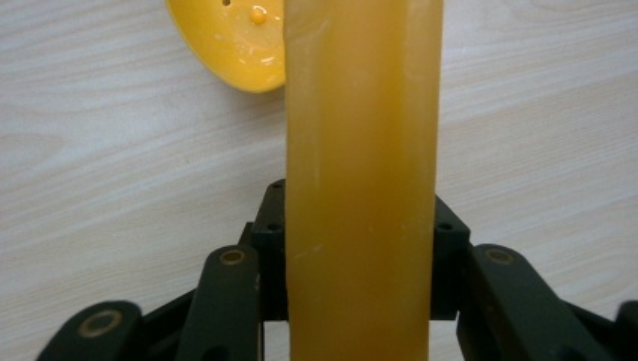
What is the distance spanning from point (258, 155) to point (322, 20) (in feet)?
0.450

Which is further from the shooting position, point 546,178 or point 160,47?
point 546,178

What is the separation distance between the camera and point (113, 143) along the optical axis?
183 mm

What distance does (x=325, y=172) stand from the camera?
65 millimetres

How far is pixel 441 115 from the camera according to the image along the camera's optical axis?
204 mm

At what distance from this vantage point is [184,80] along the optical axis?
186mm

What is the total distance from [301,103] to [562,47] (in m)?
0.230

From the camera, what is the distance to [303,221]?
0.068 metres

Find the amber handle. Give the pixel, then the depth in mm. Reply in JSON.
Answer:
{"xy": [361, 151], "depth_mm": 63}

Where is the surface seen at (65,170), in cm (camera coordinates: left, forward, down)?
(14.1, 18.0, -0.6)

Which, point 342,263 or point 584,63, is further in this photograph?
point 584,63

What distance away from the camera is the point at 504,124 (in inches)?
8.21

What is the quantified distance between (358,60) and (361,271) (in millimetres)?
41

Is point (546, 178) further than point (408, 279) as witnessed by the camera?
Yes

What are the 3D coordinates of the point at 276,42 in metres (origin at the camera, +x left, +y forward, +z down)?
(0.022, 0.168, -0.071)

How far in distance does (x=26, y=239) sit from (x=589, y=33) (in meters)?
0.365

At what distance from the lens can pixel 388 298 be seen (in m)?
0.068

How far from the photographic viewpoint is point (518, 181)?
21.0 cm
